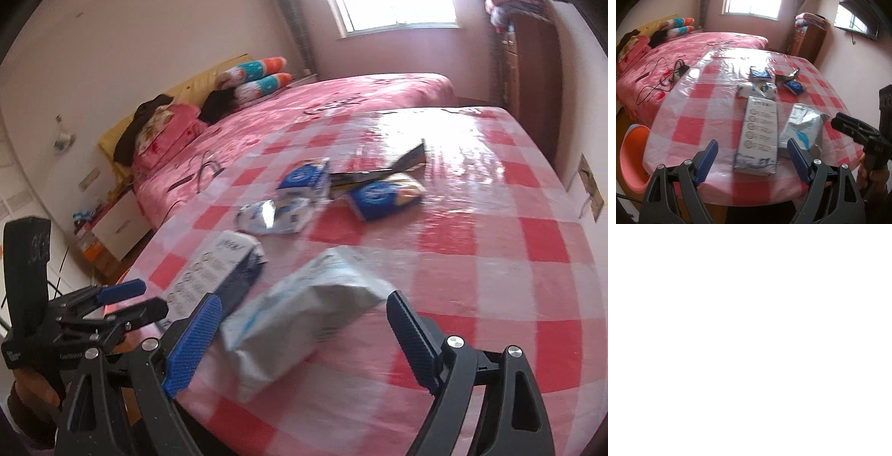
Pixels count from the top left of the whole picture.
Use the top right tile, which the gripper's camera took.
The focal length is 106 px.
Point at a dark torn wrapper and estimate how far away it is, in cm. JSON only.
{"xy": [786, 76], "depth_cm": 29.5}
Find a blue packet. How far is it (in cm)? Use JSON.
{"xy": [795, 86], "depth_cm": 28.3}
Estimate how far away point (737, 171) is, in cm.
12.5
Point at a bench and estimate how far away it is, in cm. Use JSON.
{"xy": [685, 124], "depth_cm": 17.1}
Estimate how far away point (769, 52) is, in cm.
49.3
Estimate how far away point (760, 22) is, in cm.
181.4
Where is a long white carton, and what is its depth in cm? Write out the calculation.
Position in the image: (760, 136)
Endpoints: (740, 133), (778, 140)
Span in the image = √((778 − 740)² + (140 − 133)²) = 39 px
Physical span ≈ 5.6 cm
Distance from the camera = focal length × physical span / span in the image = 106 × 5.6 / 39 = 15.2 cm
